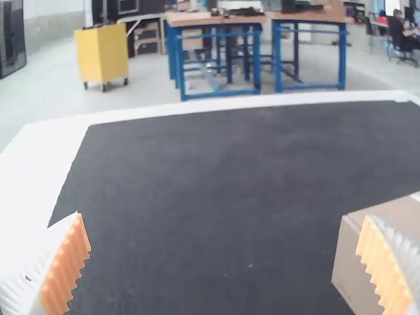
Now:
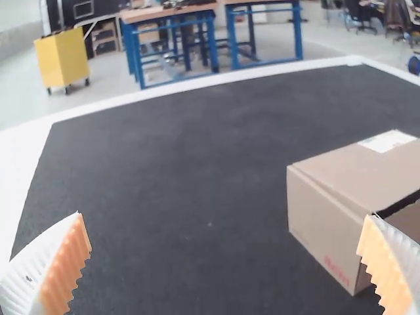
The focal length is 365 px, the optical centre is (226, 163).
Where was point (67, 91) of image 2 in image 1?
[104, 88]
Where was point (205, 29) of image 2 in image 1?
[250, 43]
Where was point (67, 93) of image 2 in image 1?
[104, 90]
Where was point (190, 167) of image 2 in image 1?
[232, 195]
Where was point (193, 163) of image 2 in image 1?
[235, 192]
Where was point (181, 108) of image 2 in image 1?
[225, 128]
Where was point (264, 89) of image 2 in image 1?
[311, 118]
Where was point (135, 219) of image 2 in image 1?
[170, 246]
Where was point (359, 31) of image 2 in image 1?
[401, 61]
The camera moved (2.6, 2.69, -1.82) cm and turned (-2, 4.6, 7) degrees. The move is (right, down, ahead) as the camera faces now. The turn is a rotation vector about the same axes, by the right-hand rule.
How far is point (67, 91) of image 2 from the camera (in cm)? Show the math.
Match in image 1: (104, 88)
Lens distortion: too large to triangulate
Estimated depth ≈ 413.9 cm
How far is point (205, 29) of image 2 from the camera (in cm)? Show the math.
Match in image 1: (250, 43)
Lens distortion: too large to triangulate
Estimated depth ≈ 418.6 cm
